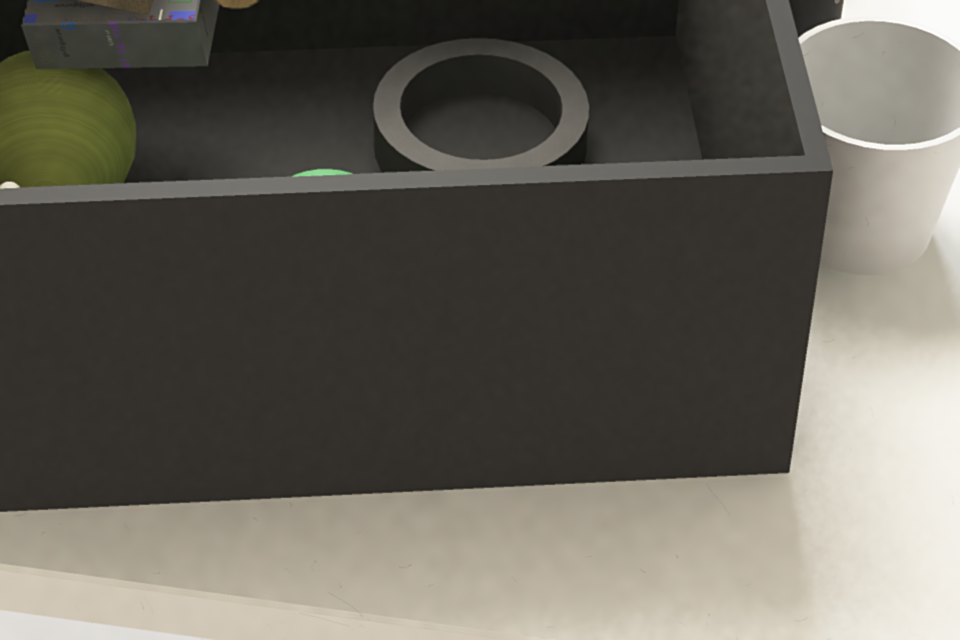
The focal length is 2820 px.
Operator: Let me know the depth of the surface at (618, 303). Use centimetres. A rough figure will do. Say it as you would aloud.
Robot: One hundred eleven centimetres
Operator: Find the depth of the cup located at (884, 106). Use centimetres. A rough figure will do. Say it as you would aloud.
Robot: One hundred thirty centimetres
Operator: Between the surface at (646, 59) and the surface at (315, 358), how far is it, in centimetres? A rough figure will do. Say it as you would aloud.
Robot: Thirty-three centimetres
Operator: What's the depth of the surface at (185, 340) in this frame, in centimetres? A rough figure will do. Say it as you would aloud.
Robot: One hundred eleven centimetres
